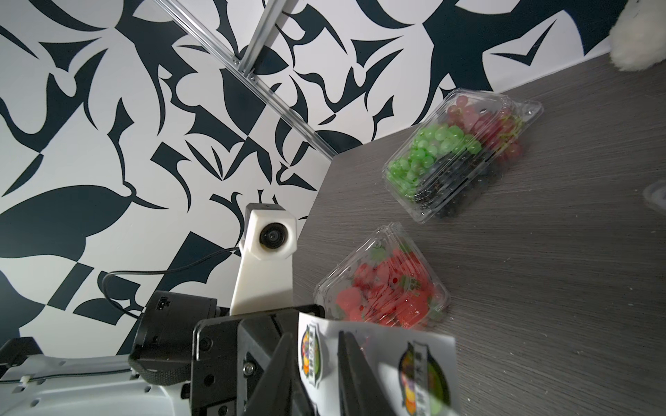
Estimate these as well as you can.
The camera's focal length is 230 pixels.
* **the point at (558, 257) depth from viewpoint:** 26.5cm
* **the point at (139, 210) distance from lens:** 59.4cm
* **viewer distance to the point at (536, 62):** 40.1cm
* **3D distance between the point at (395, 175) and the point at (142, 268):** 64.5cm
* **the point at (142, 268) depth (from camera):** 59.3cm
* **the point at (118, 146) vs the point at (395, 175) nearer:** the point at (395, 175)
* **depth at the point at (383, 201):** 54.1cm
